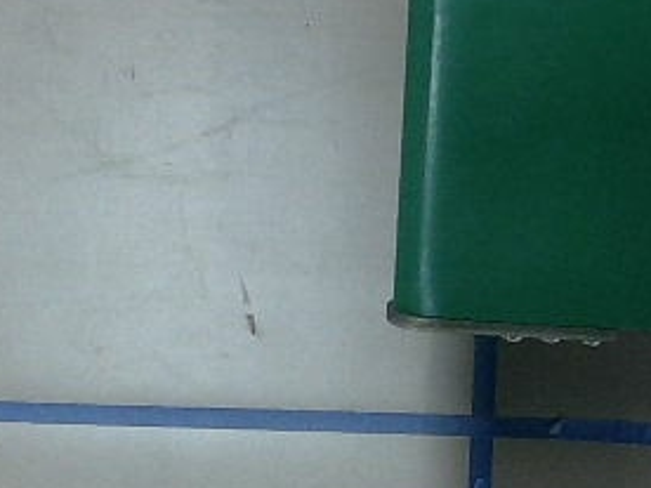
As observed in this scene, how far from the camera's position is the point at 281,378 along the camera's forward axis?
0.483 meters

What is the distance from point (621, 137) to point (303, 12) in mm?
142

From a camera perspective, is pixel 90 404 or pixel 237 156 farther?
pixel 90 404

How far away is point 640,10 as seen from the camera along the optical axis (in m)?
0.367

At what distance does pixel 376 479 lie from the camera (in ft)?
1.614

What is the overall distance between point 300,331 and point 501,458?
0.106 meters

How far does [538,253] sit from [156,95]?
0.174 m

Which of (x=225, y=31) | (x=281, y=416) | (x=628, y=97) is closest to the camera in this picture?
(x=628, y=97)

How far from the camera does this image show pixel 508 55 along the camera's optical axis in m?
0.373

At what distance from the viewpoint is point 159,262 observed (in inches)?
18.62

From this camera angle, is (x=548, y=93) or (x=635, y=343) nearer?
(x=548, y=93)

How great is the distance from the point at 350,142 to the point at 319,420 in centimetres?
12.5

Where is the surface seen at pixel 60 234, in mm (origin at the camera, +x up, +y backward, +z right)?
(4, -472, -114)

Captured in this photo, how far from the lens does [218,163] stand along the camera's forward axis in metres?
0.461

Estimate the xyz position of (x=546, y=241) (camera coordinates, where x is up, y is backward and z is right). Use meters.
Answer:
(0.001, -0.386, 0.078)

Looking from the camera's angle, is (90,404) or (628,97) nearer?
(628,97)

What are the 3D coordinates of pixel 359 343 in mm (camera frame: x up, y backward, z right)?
(-43, -477, 15)

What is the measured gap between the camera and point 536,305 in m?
0.390

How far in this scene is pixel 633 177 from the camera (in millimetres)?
380

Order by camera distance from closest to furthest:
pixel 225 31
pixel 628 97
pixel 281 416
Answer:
pixel 628 97 < pixel 225 31 < pixel 281 416

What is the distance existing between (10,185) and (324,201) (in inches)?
5.30

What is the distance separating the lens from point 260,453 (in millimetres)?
492

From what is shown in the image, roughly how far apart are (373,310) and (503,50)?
143 millimetres
